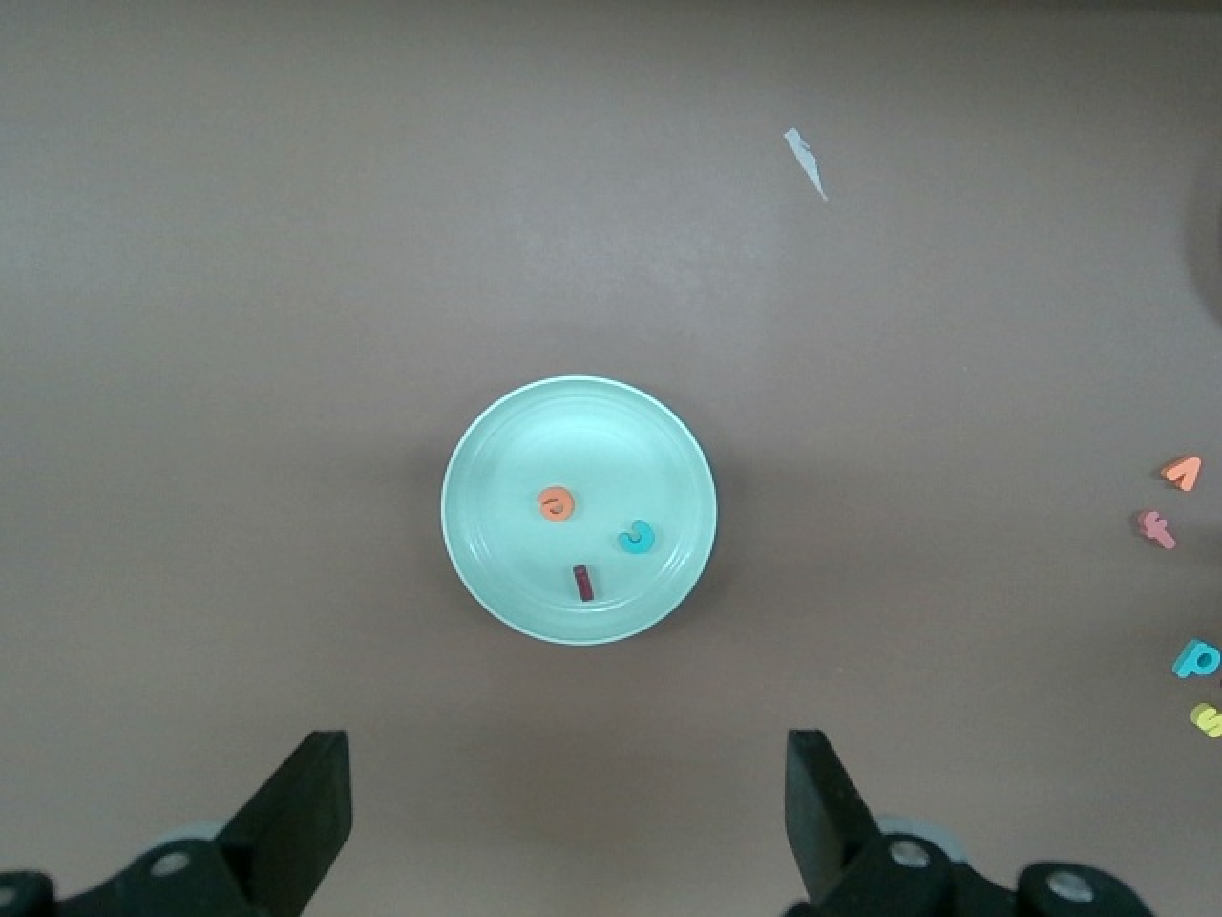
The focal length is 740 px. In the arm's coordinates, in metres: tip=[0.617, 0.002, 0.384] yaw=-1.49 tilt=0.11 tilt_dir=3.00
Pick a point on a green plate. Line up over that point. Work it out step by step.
Green plate: pixel (592, 438)
Where the gripper would land: (615, 449)
Offset right in the picture ~ -0.016 m
Offset up in the picture ~ 0.008 m
Picture right, in the arm's axes = (cos(yaw), sin(yaw)) = (cos(-1.49), sin(-1.49)) = (0.081, -0.997)
Picture up, in the arm's axes = (-sin(yaw), cos(yaw)) = (0.997, 0.081)
Move = offset right * picture right + offset up * picture up = -0.016 * (0.081, -0.997) + 0.008 * (0.997, 0.081) = (0.007, 0.017) m
New position = tip + move = (0.617, 0.002) + (0.007, 0.017) = (0.624, 0.019) m
Length of the move = sqrt(0.007**2 + 0.017**2) = 0.018 m
Lined up to begin with (within 0.02 m)? 0.018 < 0.02, so yes
